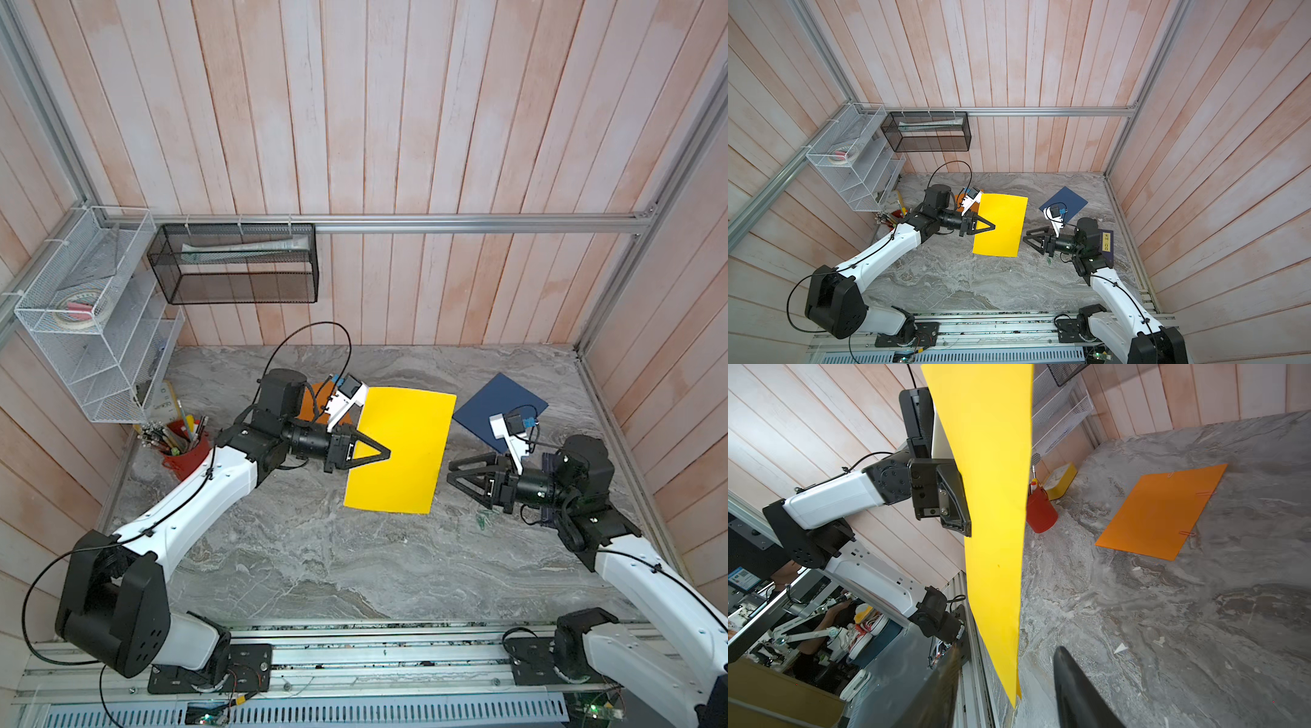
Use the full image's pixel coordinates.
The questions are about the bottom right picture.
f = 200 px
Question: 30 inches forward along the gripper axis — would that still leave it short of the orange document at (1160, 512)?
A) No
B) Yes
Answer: A

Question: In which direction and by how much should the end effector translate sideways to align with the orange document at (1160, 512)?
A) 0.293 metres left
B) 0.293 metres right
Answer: B

